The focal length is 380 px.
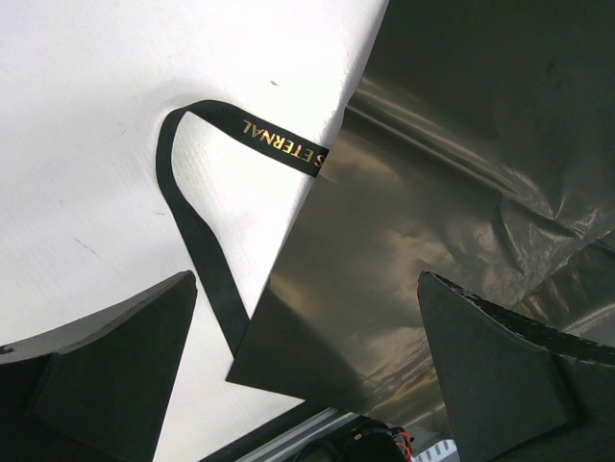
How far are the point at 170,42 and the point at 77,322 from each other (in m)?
0.23

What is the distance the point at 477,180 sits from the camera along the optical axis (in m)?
0.35

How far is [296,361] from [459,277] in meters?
0.18

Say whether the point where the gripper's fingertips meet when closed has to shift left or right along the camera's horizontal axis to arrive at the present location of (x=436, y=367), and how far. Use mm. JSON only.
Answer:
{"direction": "right", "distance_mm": 45}

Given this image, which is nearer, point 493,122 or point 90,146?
point 90,146

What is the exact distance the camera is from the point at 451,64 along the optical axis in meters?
0.32

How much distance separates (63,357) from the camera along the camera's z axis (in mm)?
71

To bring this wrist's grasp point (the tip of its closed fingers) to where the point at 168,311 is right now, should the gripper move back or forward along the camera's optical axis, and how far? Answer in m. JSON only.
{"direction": "back", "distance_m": 0.027}

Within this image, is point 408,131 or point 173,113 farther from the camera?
point 408,131

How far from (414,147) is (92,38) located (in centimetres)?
25.1

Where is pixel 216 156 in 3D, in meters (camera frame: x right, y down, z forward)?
(-0.070, -0.061, 0.284)

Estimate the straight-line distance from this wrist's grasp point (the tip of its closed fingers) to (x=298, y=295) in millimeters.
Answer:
186

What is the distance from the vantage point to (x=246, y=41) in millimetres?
269

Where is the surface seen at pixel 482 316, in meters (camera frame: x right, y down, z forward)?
(0.044, 0.020, 0.096)

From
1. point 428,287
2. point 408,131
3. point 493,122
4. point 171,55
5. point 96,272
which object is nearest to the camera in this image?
point 428,287

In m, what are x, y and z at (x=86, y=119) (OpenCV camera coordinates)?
(-0.152, -0.080, 0.254)

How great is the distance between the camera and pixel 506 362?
82 mm

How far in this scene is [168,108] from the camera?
0.874 feet

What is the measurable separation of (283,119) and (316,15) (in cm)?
7.9

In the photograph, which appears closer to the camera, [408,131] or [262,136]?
[262,136]

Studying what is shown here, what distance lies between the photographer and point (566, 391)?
63 millimetres

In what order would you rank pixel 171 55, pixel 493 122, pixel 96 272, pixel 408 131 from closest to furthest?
1. pixel 171 55
2. pixel 96 272
3. pixel 408 131
4. pixel 493 122

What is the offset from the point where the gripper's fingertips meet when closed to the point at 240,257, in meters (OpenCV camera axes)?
(-0.054, 0.000, 0.160)

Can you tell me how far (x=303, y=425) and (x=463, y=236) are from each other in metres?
0.24

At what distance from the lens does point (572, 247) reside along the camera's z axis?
41.0cm

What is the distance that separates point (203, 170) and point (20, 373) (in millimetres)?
237

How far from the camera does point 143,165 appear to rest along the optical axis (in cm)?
27.1
